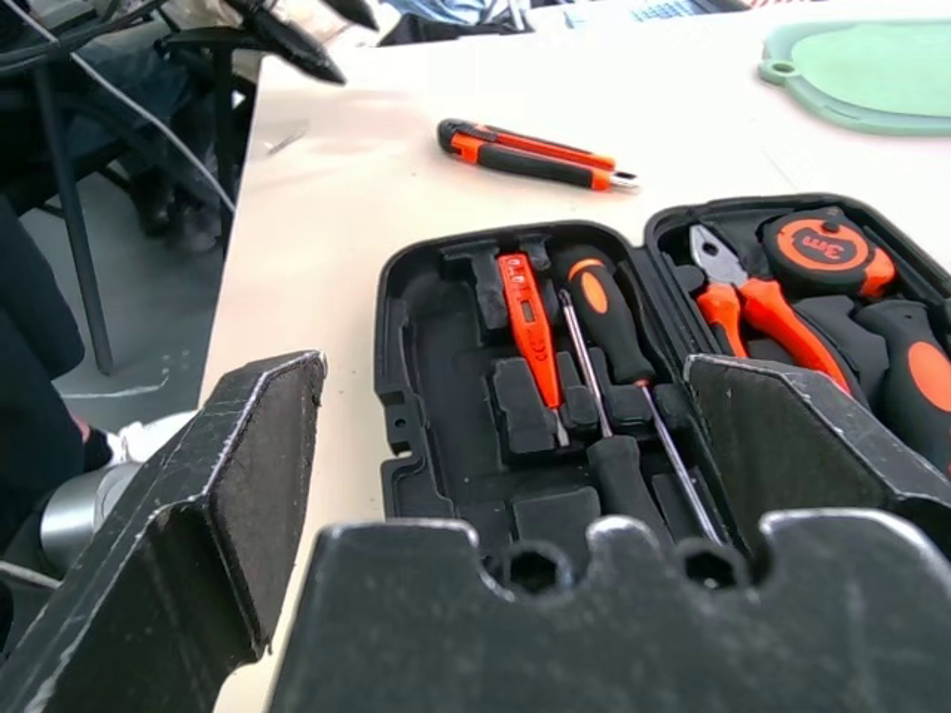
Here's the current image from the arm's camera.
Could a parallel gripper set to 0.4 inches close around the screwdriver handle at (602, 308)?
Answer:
no
